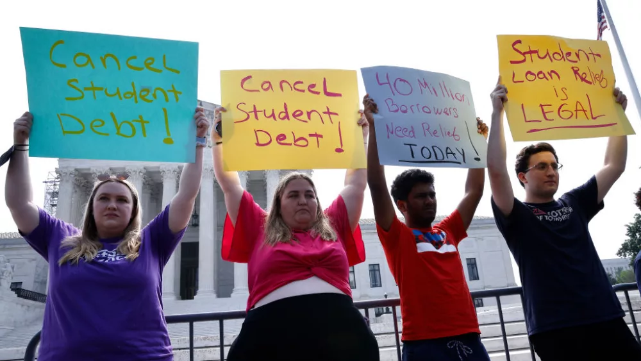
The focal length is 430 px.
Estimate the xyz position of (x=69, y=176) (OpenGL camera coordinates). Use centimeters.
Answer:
(-1836, 33, -3116)

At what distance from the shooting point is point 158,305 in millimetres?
2740

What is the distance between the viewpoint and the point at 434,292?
2965mm

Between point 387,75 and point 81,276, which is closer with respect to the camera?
point 81,276

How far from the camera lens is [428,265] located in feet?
10.1

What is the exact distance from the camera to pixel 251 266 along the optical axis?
2.80 meters

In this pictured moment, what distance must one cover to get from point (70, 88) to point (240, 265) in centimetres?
2713

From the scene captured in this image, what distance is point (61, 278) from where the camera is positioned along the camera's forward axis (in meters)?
2.60

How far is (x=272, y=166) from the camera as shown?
3240mm

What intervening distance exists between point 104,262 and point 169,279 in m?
27.8

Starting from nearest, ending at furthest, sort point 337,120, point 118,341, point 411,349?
1. point 118,341
2. point 411,349
3. point 337,120

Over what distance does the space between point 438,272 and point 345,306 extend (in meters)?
0.91

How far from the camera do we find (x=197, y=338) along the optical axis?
42.4 feet

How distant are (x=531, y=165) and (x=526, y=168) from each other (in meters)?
0.05

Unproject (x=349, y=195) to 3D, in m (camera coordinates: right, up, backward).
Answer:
(0.22, -0.12, -3.36)

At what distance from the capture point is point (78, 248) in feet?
9.04

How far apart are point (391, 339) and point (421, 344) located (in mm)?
8954

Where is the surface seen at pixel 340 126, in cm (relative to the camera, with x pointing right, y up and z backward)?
(17, 45, -353)

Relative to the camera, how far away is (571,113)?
384 cm

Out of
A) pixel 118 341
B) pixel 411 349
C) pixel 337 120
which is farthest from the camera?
pixel 337 120

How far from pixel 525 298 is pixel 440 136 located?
1.43 metres

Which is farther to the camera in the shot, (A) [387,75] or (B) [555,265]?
(A) [387,75]

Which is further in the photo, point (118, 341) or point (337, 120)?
point (337, 120)
